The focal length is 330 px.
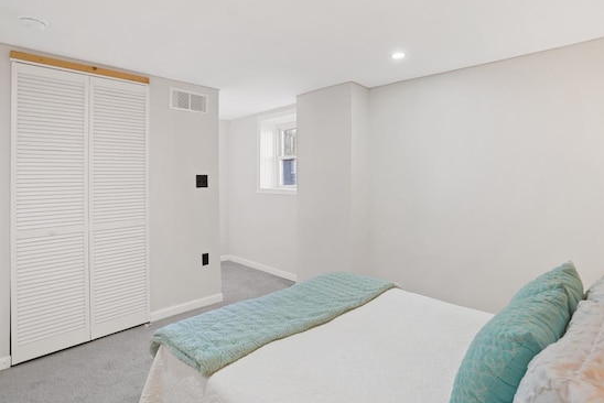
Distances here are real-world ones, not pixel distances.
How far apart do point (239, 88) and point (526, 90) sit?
8.87 feet

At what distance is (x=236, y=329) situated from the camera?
1606 millimetres

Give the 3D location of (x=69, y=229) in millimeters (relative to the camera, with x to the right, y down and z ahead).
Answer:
(-1916, 231, 2697)

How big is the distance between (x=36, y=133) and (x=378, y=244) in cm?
324

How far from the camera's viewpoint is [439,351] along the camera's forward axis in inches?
57.7

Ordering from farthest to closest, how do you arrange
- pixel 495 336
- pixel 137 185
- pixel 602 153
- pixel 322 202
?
pixel 322 202, pixel 137 185, pixel 602 153, pixel 495 336

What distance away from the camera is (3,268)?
2.42 meters

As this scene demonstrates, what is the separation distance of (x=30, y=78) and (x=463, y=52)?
3.36 m

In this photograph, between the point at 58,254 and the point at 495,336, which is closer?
the point at 495,336

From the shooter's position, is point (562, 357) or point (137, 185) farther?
point (137, 185)

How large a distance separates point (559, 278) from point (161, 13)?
99.0 inches

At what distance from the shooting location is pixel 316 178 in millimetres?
3719

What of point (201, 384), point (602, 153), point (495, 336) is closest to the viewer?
point (495, 336)

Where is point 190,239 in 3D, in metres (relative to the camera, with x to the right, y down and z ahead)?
(-1.20, 0.41, 3.52)

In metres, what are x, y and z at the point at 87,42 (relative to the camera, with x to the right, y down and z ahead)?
(-1.57, -1.17, 2.38)

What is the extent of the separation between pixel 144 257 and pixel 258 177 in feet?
7.34

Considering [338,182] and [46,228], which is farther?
[338,182]

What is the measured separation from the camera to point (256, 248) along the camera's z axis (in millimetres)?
5106

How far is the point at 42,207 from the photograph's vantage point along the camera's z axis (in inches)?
101

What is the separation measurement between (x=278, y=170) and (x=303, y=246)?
5.04 feet

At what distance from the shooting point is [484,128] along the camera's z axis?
2843mm

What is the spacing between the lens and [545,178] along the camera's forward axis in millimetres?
2558

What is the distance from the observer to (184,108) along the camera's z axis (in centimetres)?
342
